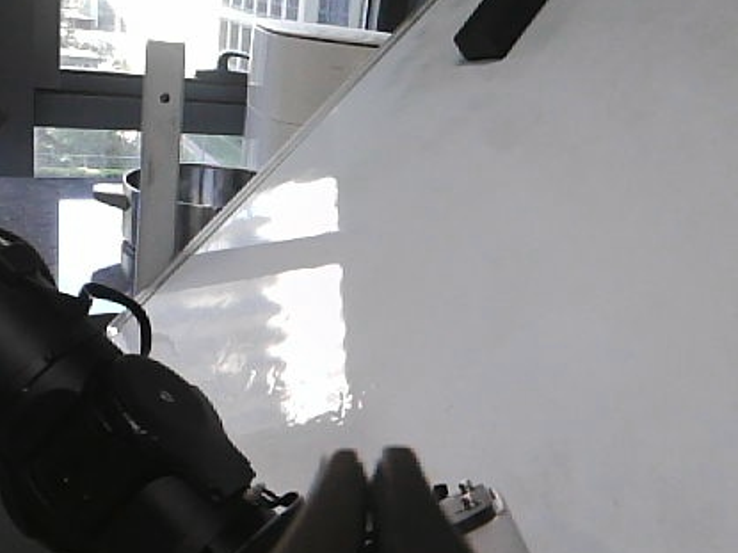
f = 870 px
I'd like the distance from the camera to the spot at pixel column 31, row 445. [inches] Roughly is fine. It's roughly 12 inches from the lens.
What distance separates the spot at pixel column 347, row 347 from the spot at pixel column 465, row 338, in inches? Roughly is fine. Around 4 inches.
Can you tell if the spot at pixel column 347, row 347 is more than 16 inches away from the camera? yes
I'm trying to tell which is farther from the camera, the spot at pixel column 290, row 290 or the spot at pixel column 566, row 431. The spot at pixel column 290, row 290 sits farther back.
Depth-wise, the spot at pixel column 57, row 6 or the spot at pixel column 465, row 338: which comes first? The spot at pixel column 465, row 338 is closer.
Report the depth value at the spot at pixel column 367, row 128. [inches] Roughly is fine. Roughly 31 inches from the viewpoint.
